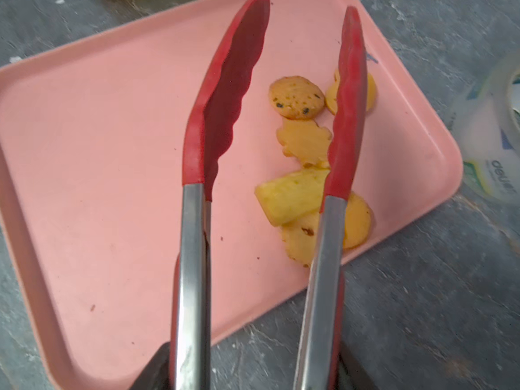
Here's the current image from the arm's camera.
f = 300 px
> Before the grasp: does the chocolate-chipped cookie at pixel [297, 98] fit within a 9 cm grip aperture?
Yep.
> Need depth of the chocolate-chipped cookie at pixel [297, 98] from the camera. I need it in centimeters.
About 22.4 cm.
